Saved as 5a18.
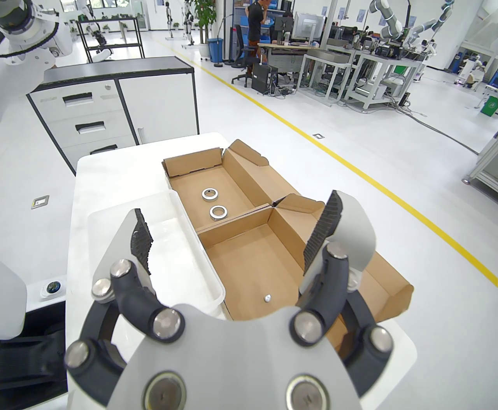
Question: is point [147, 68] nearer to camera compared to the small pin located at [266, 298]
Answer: no

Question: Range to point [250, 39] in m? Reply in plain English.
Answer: I'd say 3.61 m.

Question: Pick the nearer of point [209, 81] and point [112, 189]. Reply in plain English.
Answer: Point [112, 189] is nearer the lens.

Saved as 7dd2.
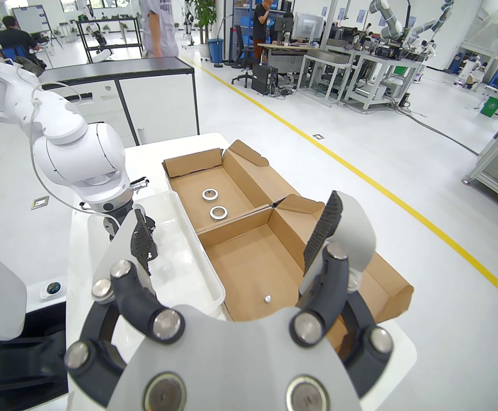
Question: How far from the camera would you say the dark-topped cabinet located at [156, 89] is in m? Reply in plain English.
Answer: About 0.95 m from the camera.

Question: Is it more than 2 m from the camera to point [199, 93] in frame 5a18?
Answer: yes

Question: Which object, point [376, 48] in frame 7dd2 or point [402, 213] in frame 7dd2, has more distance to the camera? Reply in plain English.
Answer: point [376, 48] in frame 7dd2

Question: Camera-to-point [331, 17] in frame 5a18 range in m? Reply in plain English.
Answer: It's about 3.32 m away.

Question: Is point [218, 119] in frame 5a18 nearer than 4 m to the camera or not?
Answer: yes

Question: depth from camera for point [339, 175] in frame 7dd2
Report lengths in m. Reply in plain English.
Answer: About 1.85 m from the camera.

